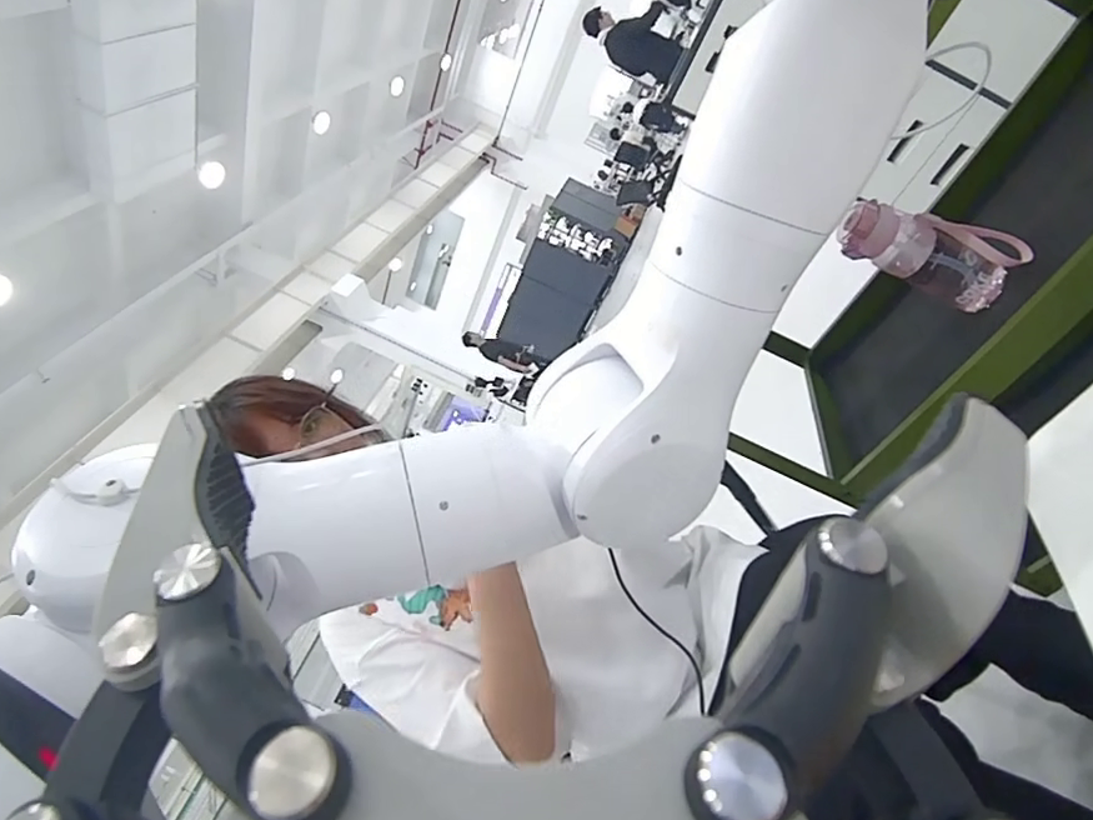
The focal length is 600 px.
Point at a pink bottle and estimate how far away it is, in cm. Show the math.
Position in the image: (952, 260)
Opposite edges: (915, 286), (946, 221)
Size in the image = √((946 - 915)² + (286 - 221)²) = 72 px
Physical size ≈ 8.7 cm
Depth = focal length × physical size / size in the image = 600 × 8.7 / 72 = 72.5 cm
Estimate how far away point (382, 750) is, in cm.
6.0
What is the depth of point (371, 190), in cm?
640.3
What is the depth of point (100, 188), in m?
4.095
